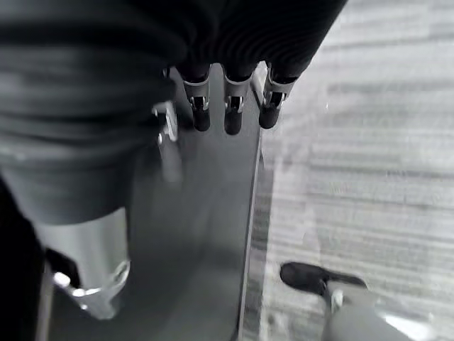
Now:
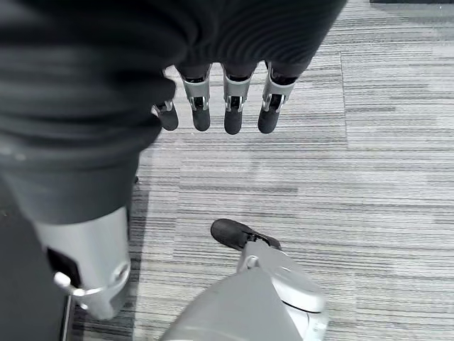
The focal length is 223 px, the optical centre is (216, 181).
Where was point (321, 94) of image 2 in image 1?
out of view
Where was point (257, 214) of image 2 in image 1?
[414, 205]
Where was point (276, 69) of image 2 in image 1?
on the gripper
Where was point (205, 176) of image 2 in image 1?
[345, 158]
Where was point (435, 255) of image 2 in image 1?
out of view
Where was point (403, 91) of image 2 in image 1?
out of view
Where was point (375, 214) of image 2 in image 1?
out of view
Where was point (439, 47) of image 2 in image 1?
out of view
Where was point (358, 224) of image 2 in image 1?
out of view
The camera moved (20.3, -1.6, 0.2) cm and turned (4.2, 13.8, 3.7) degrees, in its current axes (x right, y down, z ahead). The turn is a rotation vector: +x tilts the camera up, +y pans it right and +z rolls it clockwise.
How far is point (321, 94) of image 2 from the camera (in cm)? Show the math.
In image 1: out of view, so can't triangulate
Depth ≈ 61.7 cm
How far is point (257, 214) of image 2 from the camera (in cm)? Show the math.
In image 1: (414, 205)
Lens distortion: small
Corrected for the turn = (414, 205) rotated by (-4.2, -13.8, -3.7) degrees = (336, 207)
Shift in x = 336 − 257 = 79 px
Pixels from centre = 336 − 216 = 120 px
Depth = (focal length × move right − pixels from centre × move ahead) / shift = (223 × 20.3 − 120 × 0.2) / 79 = (4526.9 − 24) / 79 = 4502.9 / 79 = 57.0 cm
